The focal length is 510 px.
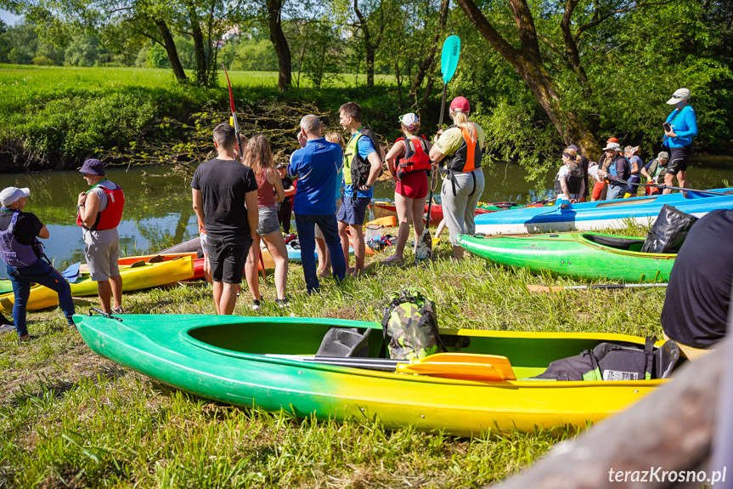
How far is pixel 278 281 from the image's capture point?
5.00 metres

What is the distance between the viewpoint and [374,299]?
181 inches

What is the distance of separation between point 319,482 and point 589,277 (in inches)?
128

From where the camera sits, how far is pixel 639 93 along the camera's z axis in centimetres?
1084

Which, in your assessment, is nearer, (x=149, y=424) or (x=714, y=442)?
(x=714, y=442)

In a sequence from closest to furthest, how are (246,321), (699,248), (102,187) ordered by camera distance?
(699,248) → (246,321) → (102,187)

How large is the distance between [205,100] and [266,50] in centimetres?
2057

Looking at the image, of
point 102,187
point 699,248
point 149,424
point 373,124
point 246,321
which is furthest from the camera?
point 373,124

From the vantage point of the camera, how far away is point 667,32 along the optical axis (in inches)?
667

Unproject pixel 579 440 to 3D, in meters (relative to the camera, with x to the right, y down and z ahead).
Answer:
(0.25, 0.23, 0.59)

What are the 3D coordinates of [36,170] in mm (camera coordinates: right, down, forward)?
(-11918, -2672, 18391)

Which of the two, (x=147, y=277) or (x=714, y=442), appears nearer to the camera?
(x=714, y=442)

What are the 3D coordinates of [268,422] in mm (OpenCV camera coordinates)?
(-557, 1012, 2900)

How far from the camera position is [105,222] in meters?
5.17

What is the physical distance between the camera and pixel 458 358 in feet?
8.96

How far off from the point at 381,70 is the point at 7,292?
2934cm

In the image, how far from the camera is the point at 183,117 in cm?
2112

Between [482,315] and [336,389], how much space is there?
1.70 meters

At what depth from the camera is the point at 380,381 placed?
2762mm

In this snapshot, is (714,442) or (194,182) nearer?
(714,442)

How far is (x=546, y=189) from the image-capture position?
1712 cm

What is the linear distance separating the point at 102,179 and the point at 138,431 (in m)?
3.23

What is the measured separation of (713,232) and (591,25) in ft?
34.4
